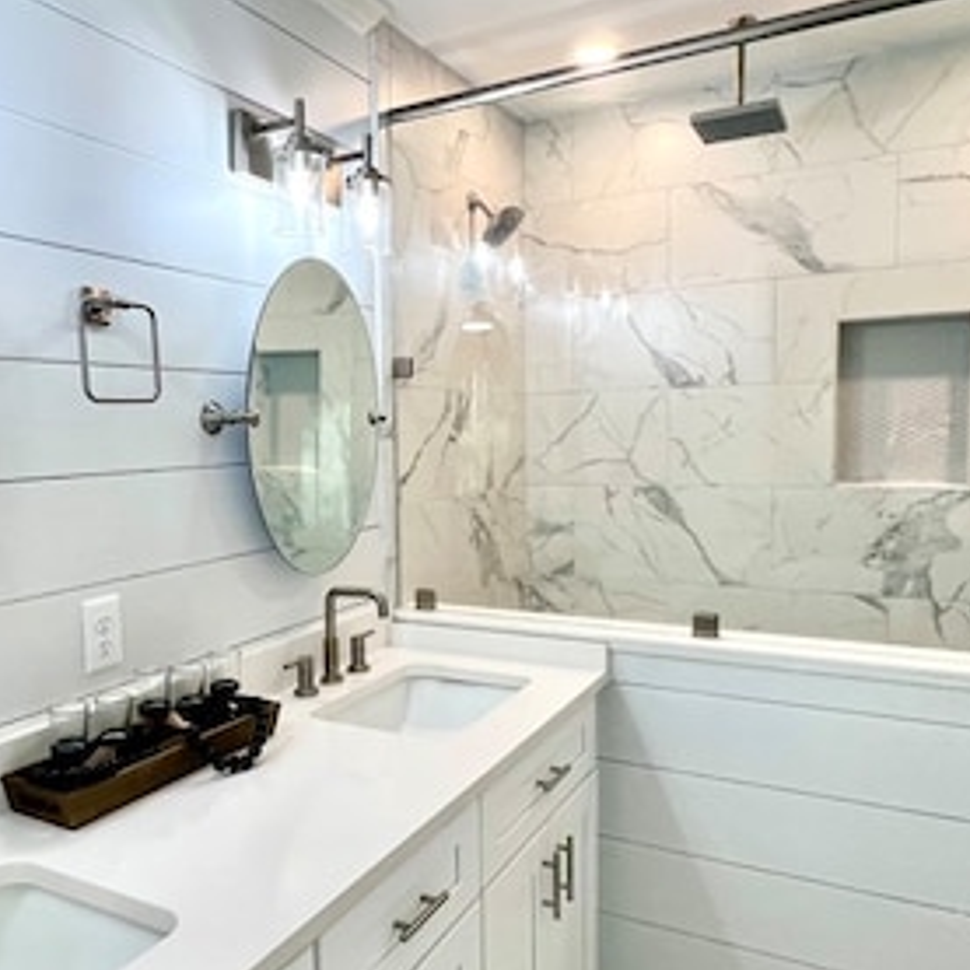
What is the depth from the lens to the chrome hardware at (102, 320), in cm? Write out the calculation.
Edge pixels: (110, 289), (110, 406)
True size parallel to the image plane: about 18.7 cm
Apparent size = 406 - 289 = 117 px
Focal length: about 900 px
Distance from the camera = focal length * true size / apparent size = 900 * 18.7 / 117 = 143.8 cm
